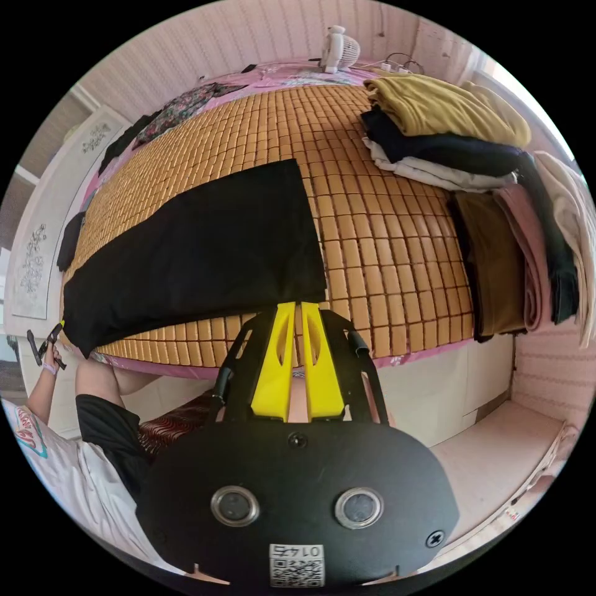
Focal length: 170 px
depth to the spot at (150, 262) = 239 millimetres
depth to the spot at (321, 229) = 219 millimetres
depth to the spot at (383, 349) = 191 millimetres
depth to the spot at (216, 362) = 219 millimetres
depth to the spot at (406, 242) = 201 millimetres
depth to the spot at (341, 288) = 206 millimetres
